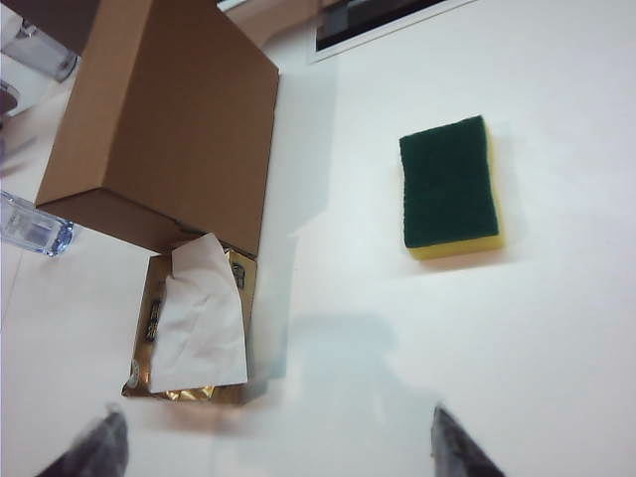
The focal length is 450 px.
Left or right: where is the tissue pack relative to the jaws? Left
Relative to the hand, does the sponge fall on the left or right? Right
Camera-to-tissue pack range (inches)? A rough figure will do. 15 inches
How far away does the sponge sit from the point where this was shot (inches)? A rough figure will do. 14 inches
